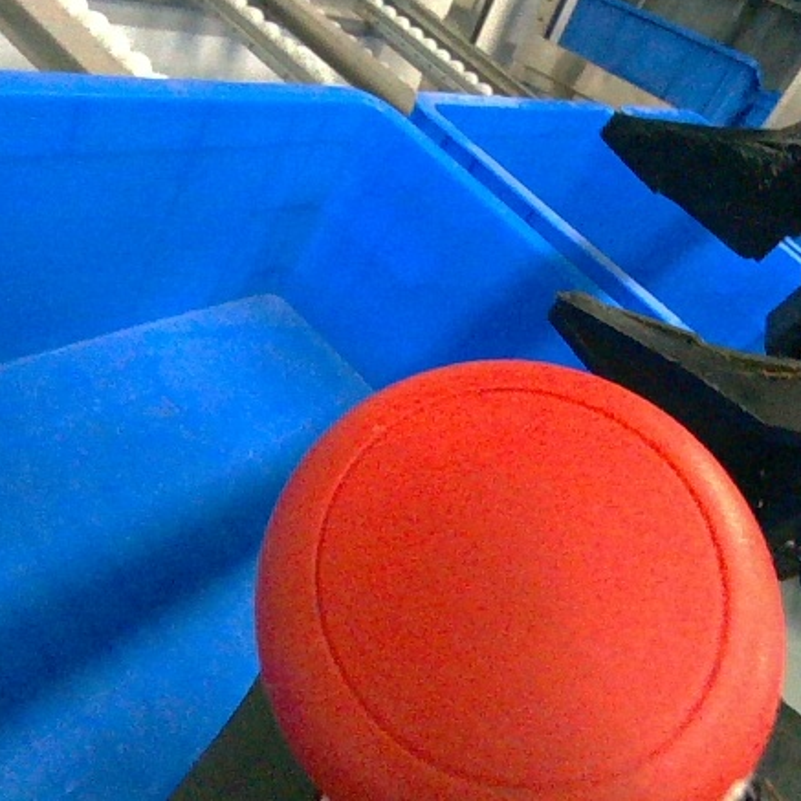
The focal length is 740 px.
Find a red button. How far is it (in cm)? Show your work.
Position in the image: (523, 583)
Edge pixels: (259, 580), (778, 580)
Size in pixels = 778 − 259 = 519 px
Physical size ≈ 4.5 cm
Distance from the camera = focal length × physical size ÷ size in pixels = 740 × 4.5 ÷ 519 = 6.4 cm
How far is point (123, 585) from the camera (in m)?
0.334
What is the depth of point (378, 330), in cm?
49.5
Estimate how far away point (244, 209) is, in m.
0.428
